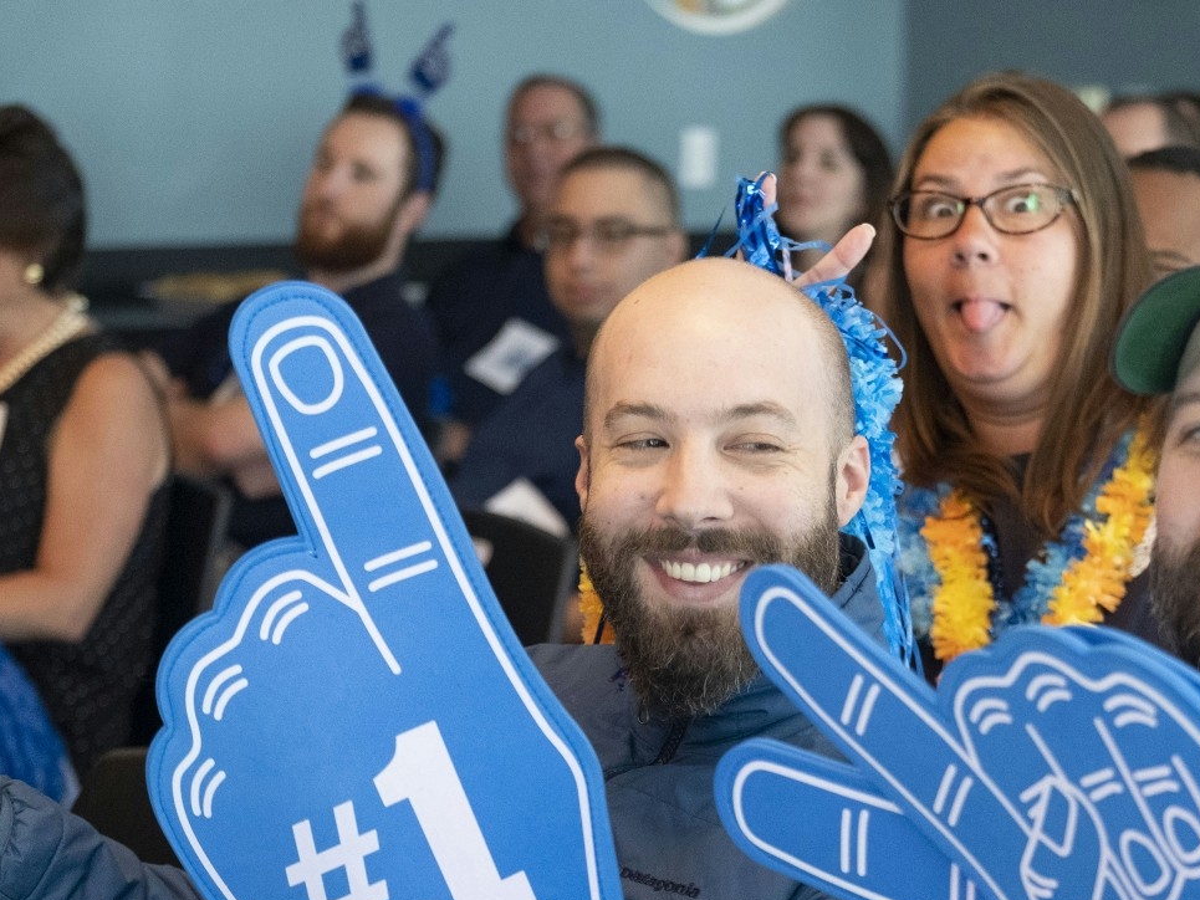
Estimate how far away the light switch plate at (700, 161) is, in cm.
641.4
